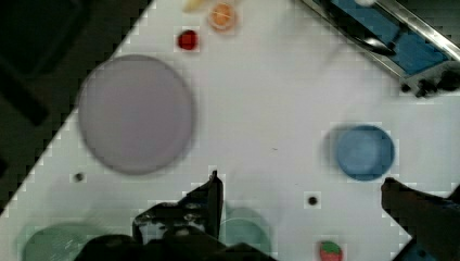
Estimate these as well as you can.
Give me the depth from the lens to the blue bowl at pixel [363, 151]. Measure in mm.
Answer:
Approximately 599 millimetres.
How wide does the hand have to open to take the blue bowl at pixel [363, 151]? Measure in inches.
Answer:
Approximately 4.0 inches.
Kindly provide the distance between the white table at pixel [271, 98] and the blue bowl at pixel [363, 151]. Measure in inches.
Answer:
Approximately 7.5 inches.
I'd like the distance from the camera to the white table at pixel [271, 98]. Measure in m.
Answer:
Approximately 0.606 metres.
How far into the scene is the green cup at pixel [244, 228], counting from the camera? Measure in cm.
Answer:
Approximately 59.1 centimetres.
